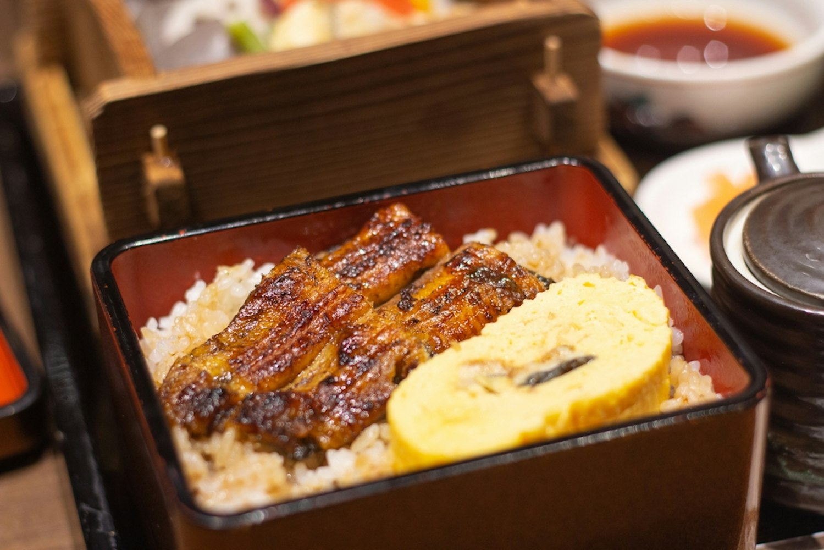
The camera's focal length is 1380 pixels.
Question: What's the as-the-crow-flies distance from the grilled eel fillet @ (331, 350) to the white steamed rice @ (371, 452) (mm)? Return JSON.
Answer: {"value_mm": 31}

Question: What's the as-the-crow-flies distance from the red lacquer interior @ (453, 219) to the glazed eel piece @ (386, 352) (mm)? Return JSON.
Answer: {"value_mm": 65}

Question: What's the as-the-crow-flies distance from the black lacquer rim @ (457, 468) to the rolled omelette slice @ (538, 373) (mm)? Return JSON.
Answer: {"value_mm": 36}

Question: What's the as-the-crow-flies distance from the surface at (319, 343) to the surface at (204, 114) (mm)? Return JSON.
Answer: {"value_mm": 129}

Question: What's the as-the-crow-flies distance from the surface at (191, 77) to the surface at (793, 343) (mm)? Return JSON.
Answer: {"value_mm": 197}

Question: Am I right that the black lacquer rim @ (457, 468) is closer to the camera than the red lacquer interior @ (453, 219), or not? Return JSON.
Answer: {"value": true}

